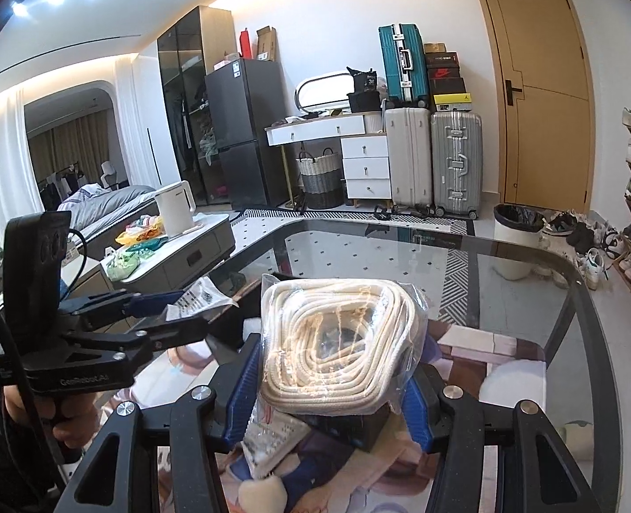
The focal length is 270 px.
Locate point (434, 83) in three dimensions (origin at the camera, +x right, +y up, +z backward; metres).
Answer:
(0.786, 1.197, -1.445)

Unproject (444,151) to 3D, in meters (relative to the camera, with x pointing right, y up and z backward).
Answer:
(0.831, 0.701, -1.544)

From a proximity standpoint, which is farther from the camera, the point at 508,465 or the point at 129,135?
the point at 129,135

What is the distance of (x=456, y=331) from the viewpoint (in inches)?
11.17

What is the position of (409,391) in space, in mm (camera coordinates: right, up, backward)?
(32, -47, -82)

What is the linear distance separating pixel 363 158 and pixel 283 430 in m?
1.91

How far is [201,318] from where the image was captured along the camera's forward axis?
17.1 centimetres

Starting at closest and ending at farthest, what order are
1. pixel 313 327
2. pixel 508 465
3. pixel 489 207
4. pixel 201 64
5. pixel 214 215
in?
pixel 508 465 < pixel 313 327 < pixel 214 215 < pixel 489 207 < pixel 201 64

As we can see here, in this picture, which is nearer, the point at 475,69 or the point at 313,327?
the point at 313,327

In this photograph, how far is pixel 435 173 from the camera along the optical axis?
165.4 cm

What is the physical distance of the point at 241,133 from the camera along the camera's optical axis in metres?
2.16

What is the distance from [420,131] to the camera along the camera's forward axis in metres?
1.56

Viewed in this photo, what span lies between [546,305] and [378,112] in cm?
175.8

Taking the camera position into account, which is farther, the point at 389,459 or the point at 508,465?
the point at 389,459

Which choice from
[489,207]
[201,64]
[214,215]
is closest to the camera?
[214,215]

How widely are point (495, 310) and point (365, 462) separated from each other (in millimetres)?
294

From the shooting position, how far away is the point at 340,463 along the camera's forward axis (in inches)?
6.86

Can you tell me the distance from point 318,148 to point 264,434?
237.5 centimetres

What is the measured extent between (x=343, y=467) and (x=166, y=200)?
119.2 cm

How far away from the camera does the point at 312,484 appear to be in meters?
0.16

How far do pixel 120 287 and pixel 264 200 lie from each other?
1738 mm

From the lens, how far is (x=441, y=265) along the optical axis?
17.83 inches

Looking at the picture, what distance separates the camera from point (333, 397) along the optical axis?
0.09 m
